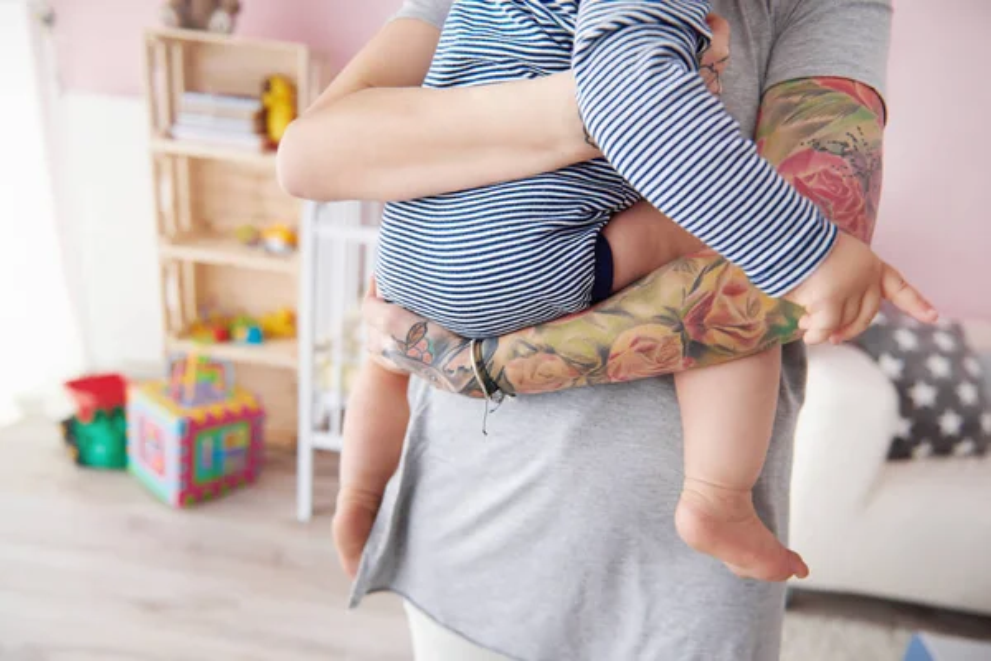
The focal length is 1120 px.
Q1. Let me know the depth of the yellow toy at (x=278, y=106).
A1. Approximately 281.6 cm.

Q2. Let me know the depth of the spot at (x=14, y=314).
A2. Approximately 299.5 cm.

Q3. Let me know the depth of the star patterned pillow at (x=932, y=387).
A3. Approximately 244.1 cm.

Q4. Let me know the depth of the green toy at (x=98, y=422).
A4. Approximately 280.2 cm.

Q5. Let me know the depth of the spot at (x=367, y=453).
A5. Approximately 150.6 cm.

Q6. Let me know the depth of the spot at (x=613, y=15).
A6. Approximately 125.9 cm.

